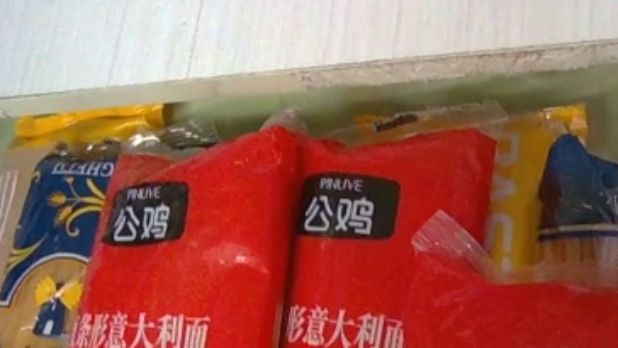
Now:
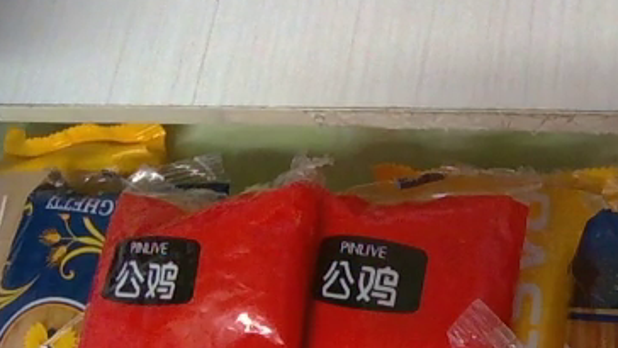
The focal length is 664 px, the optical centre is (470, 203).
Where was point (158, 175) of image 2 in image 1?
[155, 138]
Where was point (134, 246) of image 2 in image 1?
[130, 193]
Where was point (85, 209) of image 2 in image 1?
[88, 172]
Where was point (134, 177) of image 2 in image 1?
[133, 141]
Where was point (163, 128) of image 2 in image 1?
[162, 104]
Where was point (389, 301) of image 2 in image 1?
[365, 229]
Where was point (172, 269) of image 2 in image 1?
[164, 210]
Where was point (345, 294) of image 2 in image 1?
[325, 226]
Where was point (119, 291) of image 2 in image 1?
[118, 235]
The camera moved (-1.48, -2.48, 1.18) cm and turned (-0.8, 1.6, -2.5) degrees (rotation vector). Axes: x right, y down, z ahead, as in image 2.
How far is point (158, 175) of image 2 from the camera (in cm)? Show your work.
In image 1: (155, 138)
Lens distortion: small
Without the rotation = (155, 138) rotated by (0.8, -1.6, 2.5) degrees = (135, 113)
Disparity in y = 113 - 175 = -62 px
Pixels from centre = 113 - 203 = -90 px
Depth = (focal length · move down - pixels from centre · move ahead) / disparity = (664 · (-2.48) - (-90) · 1.18) / (-62) = (-1646.72 - (-106.2)) / (-62) = -1540.52 / (-62) = 24.8 cm
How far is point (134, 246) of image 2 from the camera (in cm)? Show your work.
In image 1: (130, 193)
Lens distortion: small
Without the rotation = (130, 193) rotated by (0.8, -1.6, 2.5) degrees = (107, 168)
Disparity in y = 168 - 246 = -78 px
Pixels from centre = 168 - 203 = -35 px
Depth = (focal length · move down - pixels from centre · move ahead) / disparity = (664 · (-2.48) - (-35) · 1.18) / (-78) = (-1646.72 - (-41.3)) / (-78) = -1605.42 / (-78) = 20.6 cm
